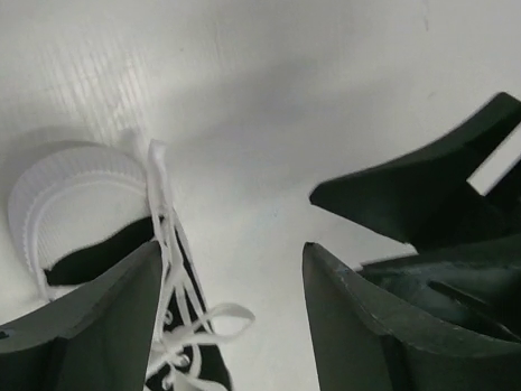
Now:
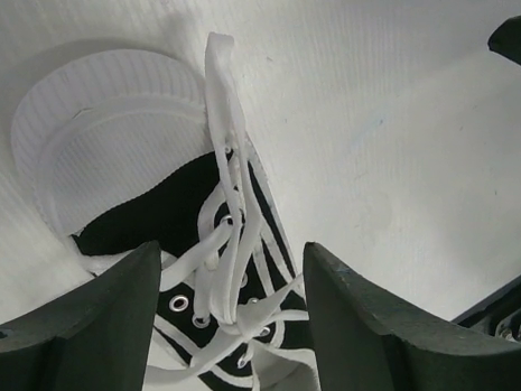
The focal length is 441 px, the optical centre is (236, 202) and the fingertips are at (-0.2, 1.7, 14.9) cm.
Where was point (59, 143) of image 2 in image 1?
[47, 200]
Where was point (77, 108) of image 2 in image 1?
[63, 177]
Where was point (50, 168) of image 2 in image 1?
[37, 216]
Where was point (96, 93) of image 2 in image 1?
[77, 169]
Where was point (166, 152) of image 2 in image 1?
[118, 213]
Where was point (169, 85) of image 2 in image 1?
[124, 168]
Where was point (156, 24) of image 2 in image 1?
[116, 134]
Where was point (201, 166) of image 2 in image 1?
[141, 227]
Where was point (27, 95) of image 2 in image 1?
[29, 169]
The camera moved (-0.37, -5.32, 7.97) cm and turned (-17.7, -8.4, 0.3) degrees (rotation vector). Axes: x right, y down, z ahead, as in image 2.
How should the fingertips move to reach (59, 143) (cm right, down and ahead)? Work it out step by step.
Match in image 1: (47, 200)
Lens distortion: small
Without the rotation = (47, 200) rotated by (17.7, 8.4, -0.3) degrees = (112, 63)
Shift in y = 63 - 143 = -80 px
Pixels from centre = 63 - 202 = -139 px
Depth = (focal length * move down - pixels from centre * move ahead) / shift = (441 * (-5.32) - (-139) * 7.97) / (-80) = (-2346.12 - (-1107.83)) / (-80) = -1238.29 / (-80) = 15.5 cm
Right of the camera = (x - centre x) * depth / focal length = (59 - 236) * 15.5 / 441 = -6.2 cm
Down from the camera = (y - centre y) * depth / focal length = (143 - 202) * 15.5 / 441 = -2.1 cm
From the fingertips = (right, down, depth) - fingertips = (-6.2, -2.1, 15.5) - (-0.2, 1.7, 14.9) = (-6.0, -3.8, 0.6) cm
Between the fingers? no
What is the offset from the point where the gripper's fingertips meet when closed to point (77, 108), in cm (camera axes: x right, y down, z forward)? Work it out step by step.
Match in image 1: (63, 177)
Lens distortion: small
Without the rotation = (63, 177) rotated by (17.7, 8.4, -0.3) degrees = (125, 38)
Shift in y = 38 - 108 = -70 px
Pixels from centre = 38 - 202 = -164 px
Depth = (focal length * move down - pixels from centre * move ahead) / shift = (441 * (-5.32) - (-164) * 7.97) / (-70) = (-2346.12 - (-1307.08)) / (-70) = -1039.04 / (-70) = 14.8 cm
Right of the camera = (x - centre x) * depth / focal length = (77 - 236) * 14.8 / 441 = -5.3 cm
Down from the camera = (y - centre y) * depth / focal length = (108 - 202) * 14.8 / 441 = -3.2 cm
From the fingertips = (right, down, depth) - fingertips = (-5.3, -3.2, 14.8) - (-0.2, 1.7, 14.9) = (-5.1, -4.9, -0.1) cm
Between the fingers? no
